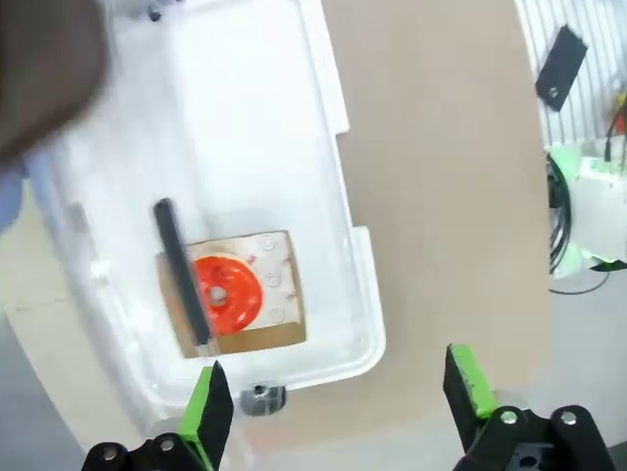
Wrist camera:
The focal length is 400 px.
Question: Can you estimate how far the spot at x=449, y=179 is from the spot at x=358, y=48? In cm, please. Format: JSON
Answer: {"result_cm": 17.4}

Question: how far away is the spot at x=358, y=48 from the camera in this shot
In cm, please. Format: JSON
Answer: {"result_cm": 38.3}

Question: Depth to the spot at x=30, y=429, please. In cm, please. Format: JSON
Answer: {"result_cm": 151.1}

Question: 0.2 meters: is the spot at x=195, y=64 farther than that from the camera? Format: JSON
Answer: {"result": true}

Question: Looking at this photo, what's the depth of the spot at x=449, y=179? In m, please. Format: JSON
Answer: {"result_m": 0.429}

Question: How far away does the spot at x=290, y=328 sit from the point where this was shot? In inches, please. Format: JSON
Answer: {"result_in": 16.8}

